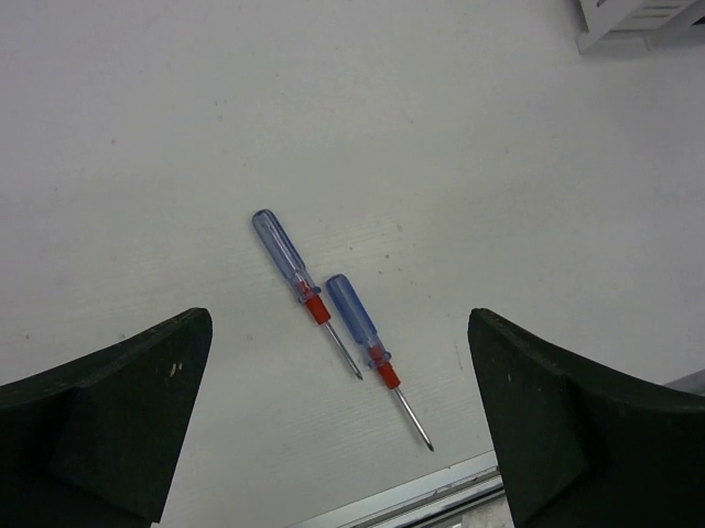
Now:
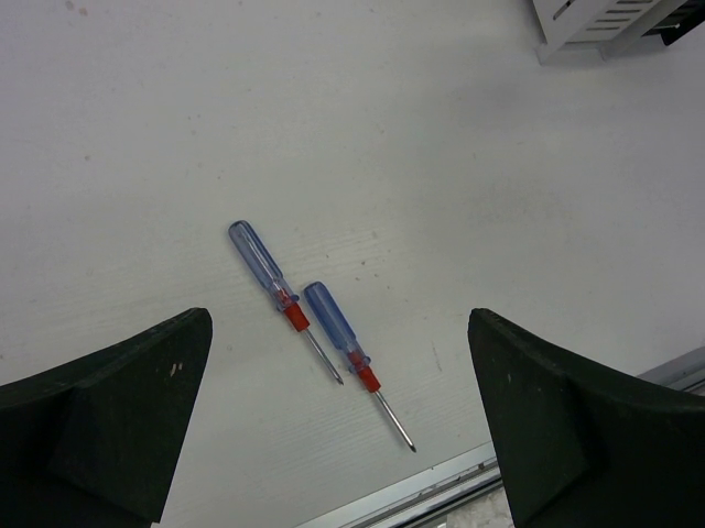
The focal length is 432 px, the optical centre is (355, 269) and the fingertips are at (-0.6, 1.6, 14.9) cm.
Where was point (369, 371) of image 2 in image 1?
[389, 367]
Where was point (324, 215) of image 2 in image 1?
[349, 206]
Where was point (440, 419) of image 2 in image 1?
[459, 419]
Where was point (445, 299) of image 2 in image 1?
[469, 296]
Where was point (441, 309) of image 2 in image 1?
[464, 307]
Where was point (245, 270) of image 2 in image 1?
[268, 260]
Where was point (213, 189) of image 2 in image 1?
[237, 177]
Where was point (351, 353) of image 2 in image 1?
[372, 348]
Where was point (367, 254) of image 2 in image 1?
[391, 248]
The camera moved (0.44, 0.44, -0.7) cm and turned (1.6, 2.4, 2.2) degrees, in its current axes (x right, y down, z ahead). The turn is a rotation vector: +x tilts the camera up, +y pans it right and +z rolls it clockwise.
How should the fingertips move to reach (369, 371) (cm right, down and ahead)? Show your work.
Match in image 1: (389, 367)
Lens distortion: small
Without the rotation = (389, 367) rotated by (-1.6, -2.4, -2.2) degrees = (375, 378)
Shift in y = 378 - 371 = 7 px, too small to triangulate
Depth ~ 35.2 cm
Right of the camera = (x - centre x) * depth / focal length = (369 - 355) * 35.2 / 432 = 1.1 cm
Down from the camera = (y - centre y) * depth / focal length = (371 - 269) * 35.2 / 432 = 8.3 cm
From the fingertips = (right, down, depth) - fingertips = (1.1, 8.3, 35.2) - (-0.6, 1.6, 14.9) = (1.7, 6.7, 20.3) cm
Would closing now pinch that exact spot? no
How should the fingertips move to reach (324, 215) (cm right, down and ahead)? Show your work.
Match in image 1: (349, 206)
Lens distortion: small
Without the rotation = (349, 206) rotated by (-1.6, -2.4, -2.2) degrees = (329, 219)
Shift in x = 329 - 324 = 5 px, too small to triangulate
Depth ~ 38.0 cm
Right of the camera = (x - centre x) * depth / focal length = (324 - 355) * 38.0 / 432 = -2.7 cm
Down from the camera = (y - centre y) * depth / focal length = (215 - 269) * 38.0 / 432 = -4.8 cm
From the fingertips = (right, down, depth) - fingertips = (-2.7, -4.8, 38.0) - (-0.6, 1.6, 14.9) = (-2.1, -6.4, 23.1) cm
Would closing now pinch that exact spot? no
